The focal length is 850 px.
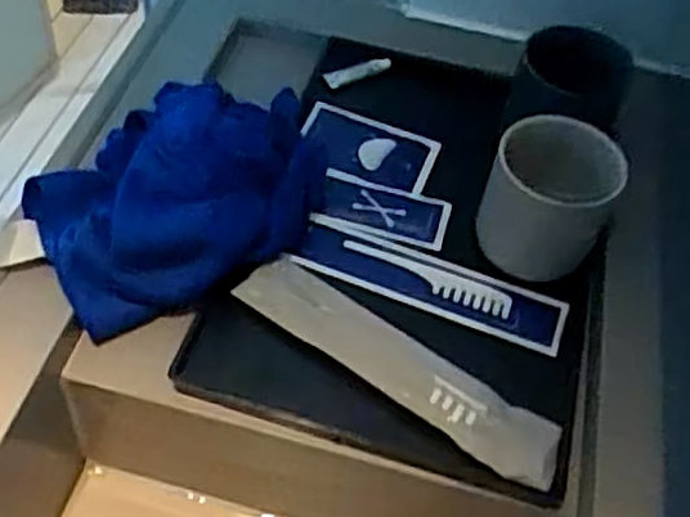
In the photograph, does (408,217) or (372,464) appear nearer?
(372,464)

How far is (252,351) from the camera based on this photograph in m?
0.532

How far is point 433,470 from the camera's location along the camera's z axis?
50.1 cm

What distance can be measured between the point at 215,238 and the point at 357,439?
0.503 feet

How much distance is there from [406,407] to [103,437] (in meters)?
0.212

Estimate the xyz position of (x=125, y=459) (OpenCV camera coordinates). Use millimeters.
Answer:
(-153, 141, 588)

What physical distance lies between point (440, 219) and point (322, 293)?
4.52 inches

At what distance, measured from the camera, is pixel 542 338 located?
55.8 centimetres

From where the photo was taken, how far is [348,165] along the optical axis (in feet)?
2.049

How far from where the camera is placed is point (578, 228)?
1.901 ft

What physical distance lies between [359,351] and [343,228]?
0.346 feet

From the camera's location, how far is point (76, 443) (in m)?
0.607

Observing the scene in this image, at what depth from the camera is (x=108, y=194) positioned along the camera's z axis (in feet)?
1.737

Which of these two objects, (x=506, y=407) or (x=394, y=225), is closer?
(x=506, y=407)

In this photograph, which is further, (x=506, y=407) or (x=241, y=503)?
(x=241, y=503)

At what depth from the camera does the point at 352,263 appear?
0.585m

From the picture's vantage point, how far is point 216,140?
21.64 inches

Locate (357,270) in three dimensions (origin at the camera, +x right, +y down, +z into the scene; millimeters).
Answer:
(8, 8, 582)

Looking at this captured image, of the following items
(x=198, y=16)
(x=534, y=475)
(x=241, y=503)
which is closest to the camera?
(x=534, y=475)

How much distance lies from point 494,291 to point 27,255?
0.303 m

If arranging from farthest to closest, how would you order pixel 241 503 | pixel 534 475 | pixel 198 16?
1. pixel 198 16
2. pixel 241 503
3. pixel 534 475

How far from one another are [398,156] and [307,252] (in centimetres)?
11.1

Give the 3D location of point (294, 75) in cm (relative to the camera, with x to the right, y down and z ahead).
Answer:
(-4.3, -15.4, 71.4)
